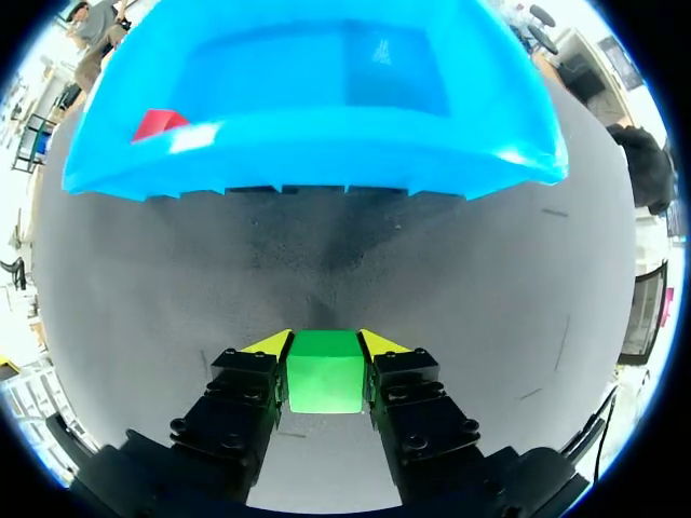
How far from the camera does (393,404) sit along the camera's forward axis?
5.9cm

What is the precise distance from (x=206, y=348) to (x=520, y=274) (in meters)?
0.21

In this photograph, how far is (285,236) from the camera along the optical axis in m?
0.12

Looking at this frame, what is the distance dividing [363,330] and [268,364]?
1.87 inches

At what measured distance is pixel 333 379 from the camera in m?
0.08

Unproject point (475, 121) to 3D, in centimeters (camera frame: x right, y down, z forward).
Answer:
(7.5, -6.9, 8.9)

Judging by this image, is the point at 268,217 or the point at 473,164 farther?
the point at 268,217

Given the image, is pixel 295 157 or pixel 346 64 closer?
pixel 295 157

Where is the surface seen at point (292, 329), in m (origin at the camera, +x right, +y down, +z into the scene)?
(-0.023, 0.043, 0.120)

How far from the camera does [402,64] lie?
11.2 centimetres

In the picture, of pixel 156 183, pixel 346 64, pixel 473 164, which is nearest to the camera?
pixel 473 164

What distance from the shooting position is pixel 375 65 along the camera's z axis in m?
0.11

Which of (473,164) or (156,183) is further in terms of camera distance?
(156,183)

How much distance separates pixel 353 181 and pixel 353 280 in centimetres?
5.0

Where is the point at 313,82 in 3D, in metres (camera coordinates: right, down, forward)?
(-0.012, -0.106, 0.114)

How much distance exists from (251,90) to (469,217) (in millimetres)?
158

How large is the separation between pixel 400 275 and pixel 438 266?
2.3 cm

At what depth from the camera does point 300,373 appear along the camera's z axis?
7.7 cm

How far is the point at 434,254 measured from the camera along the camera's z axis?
117 millimetres

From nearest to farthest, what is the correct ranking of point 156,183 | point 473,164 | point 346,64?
point 473,164, point 156,183, point 346,64

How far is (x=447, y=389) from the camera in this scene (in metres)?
0.12

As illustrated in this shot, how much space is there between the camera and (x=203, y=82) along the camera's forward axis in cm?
11.5

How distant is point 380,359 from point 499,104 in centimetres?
12.2
